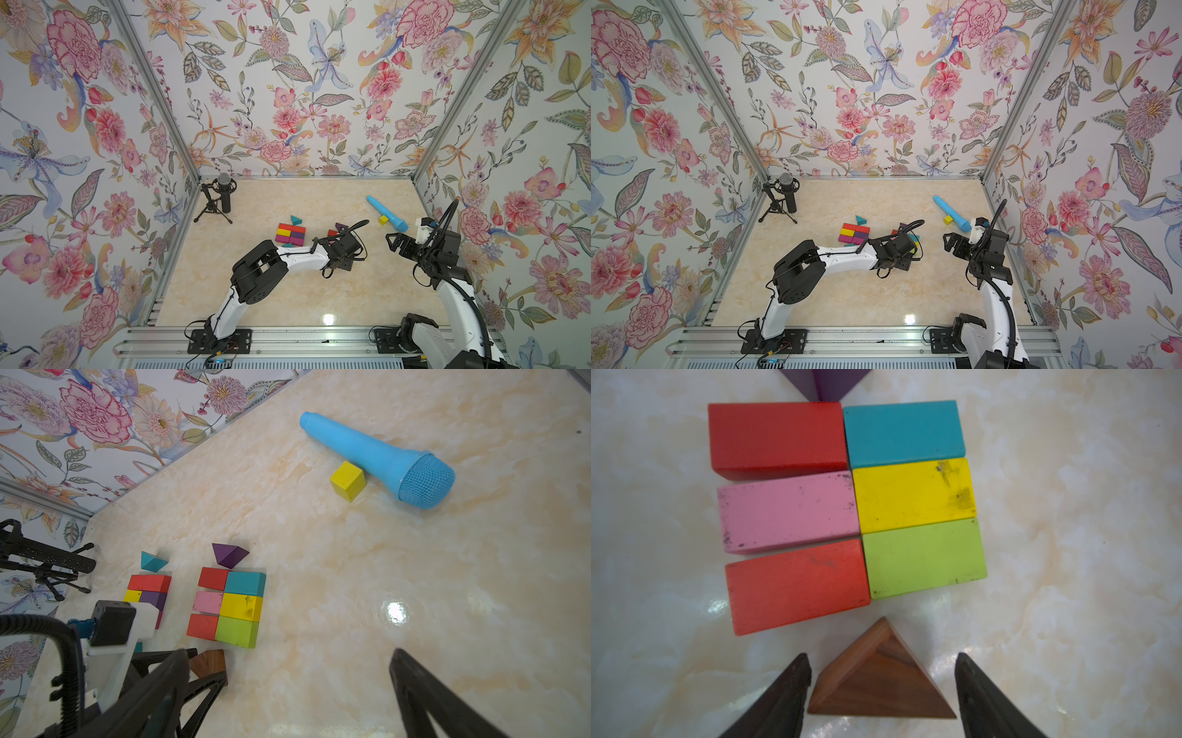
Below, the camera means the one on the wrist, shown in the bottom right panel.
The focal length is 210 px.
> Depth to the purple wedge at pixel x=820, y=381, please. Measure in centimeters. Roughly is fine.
9 cm
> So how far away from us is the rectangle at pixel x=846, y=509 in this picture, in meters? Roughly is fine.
0.10 m
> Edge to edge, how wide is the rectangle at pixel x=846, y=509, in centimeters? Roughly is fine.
3 cm
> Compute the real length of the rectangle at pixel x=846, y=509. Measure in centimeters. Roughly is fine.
6 cm
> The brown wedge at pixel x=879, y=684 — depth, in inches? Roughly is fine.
3 in
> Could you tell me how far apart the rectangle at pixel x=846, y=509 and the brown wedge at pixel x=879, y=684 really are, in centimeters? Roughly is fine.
7 cm
